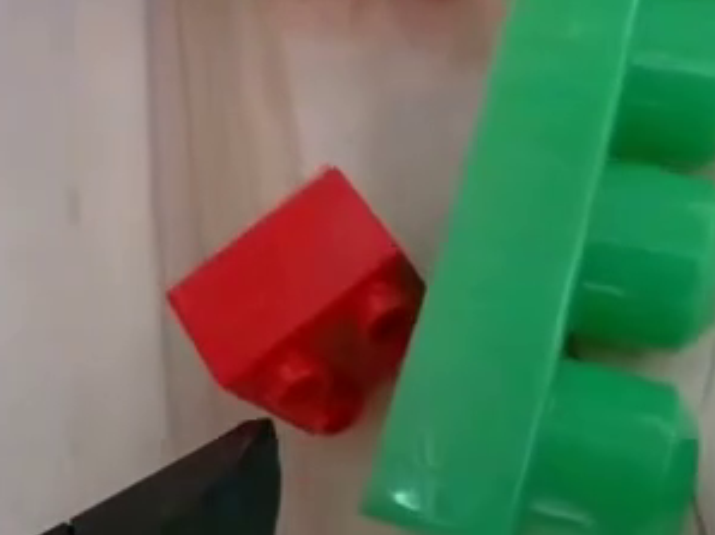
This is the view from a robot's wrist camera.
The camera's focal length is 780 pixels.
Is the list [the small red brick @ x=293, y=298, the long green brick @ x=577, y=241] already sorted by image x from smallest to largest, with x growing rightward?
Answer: Yes.
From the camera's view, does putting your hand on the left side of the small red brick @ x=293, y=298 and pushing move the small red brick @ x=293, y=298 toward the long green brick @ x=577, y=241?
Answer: Yes.
